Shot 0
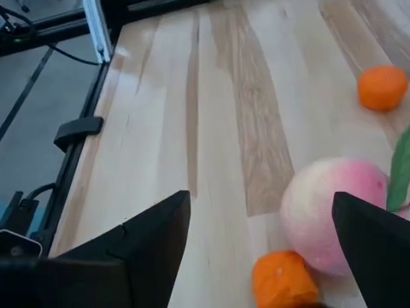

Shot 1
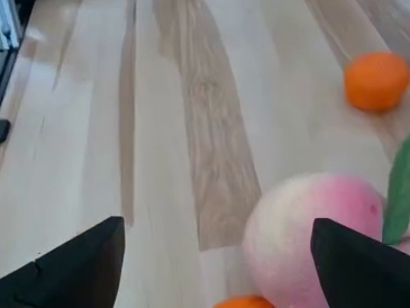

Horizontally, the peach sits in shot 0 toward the right.
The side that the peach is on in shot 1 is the right.
